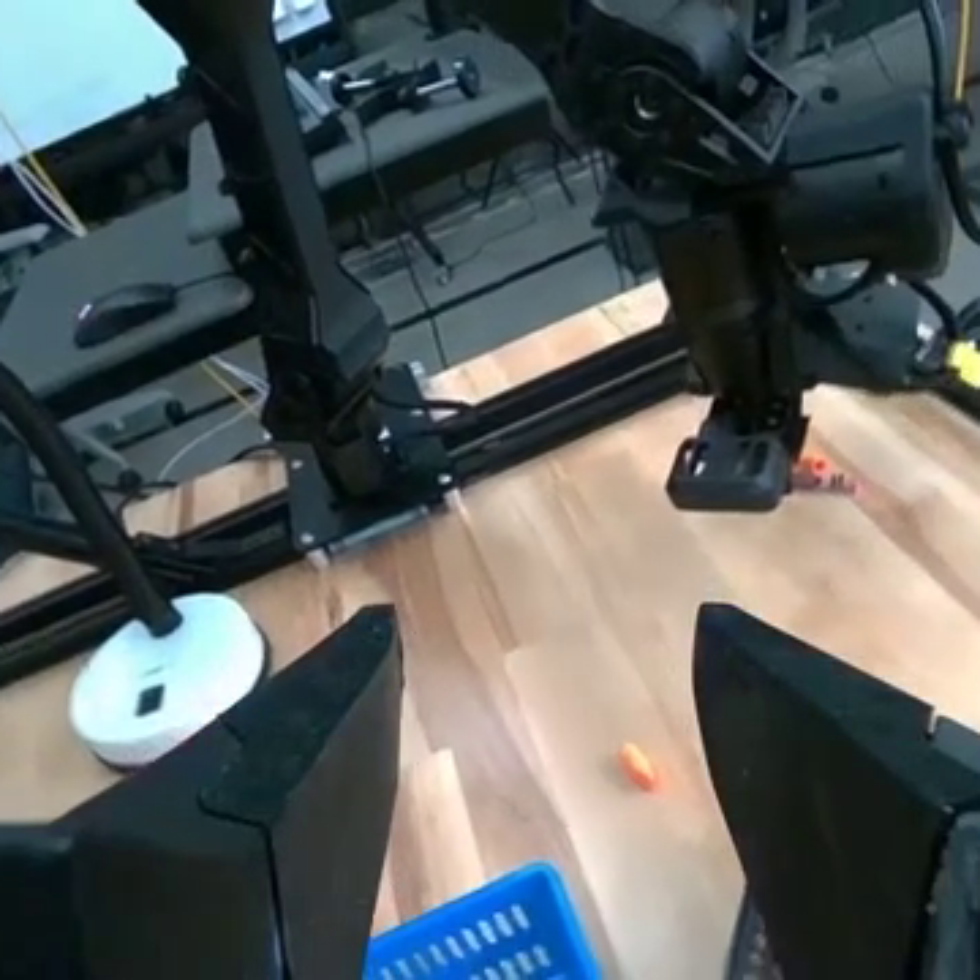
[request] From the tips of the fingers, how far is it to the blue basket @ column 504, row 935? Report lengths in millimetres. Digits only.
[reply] 286
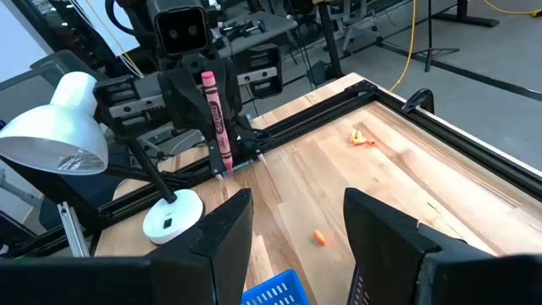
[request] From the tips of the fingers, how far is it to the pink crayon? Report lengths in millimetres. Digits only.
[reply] 128
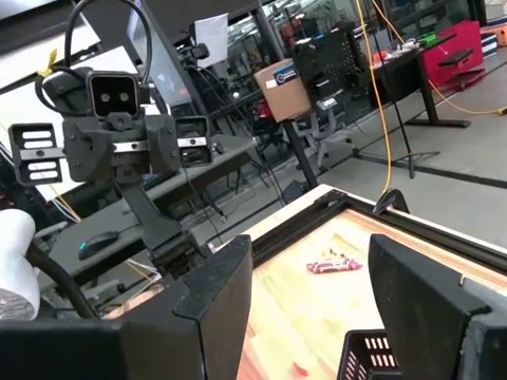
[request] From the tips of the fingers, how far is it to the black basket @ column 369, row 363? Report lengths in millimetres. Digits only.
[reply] 349
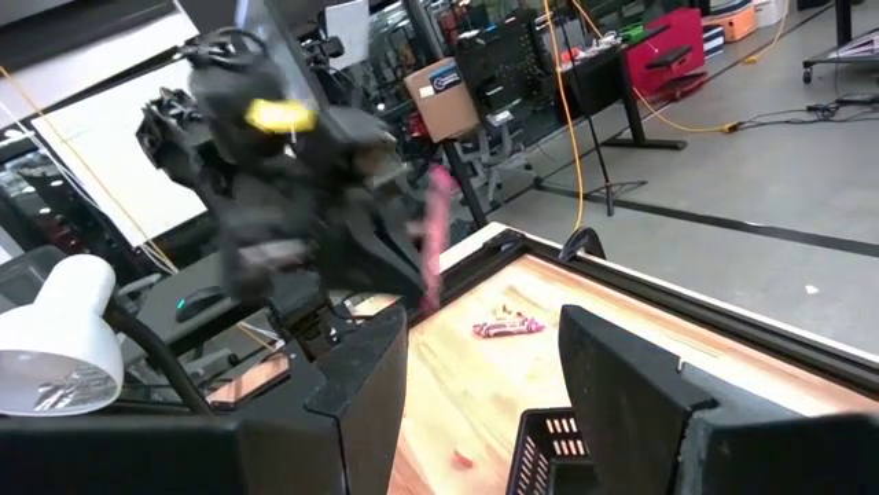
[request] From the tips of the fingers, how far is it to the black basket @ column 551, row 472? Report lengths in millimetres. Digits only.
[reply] 343
